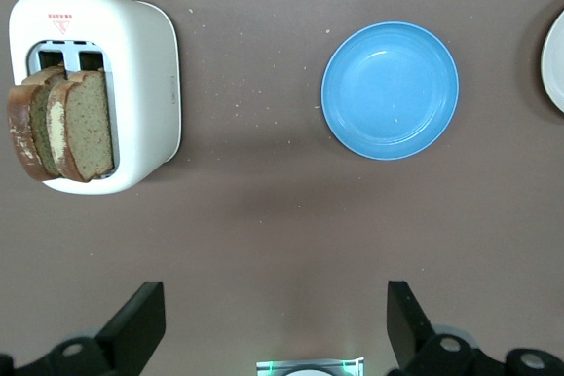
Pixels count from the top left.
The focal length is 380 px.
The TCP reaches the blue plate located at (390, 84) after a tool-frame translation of 14.0 cm to the right, 11.9 cm up and 40.4 cm forward.
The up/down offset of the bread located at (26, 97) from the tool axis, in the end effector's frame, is 9.1 cm up.
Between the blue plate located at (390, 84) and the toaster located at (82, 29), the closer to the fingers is the toaster.
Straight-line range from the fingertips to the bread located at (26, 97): 31.5 cm.
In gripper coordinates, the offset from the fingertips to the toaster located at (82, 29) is 21.3 cm to the left, 16.1 cm up and 23.1 cm forward.
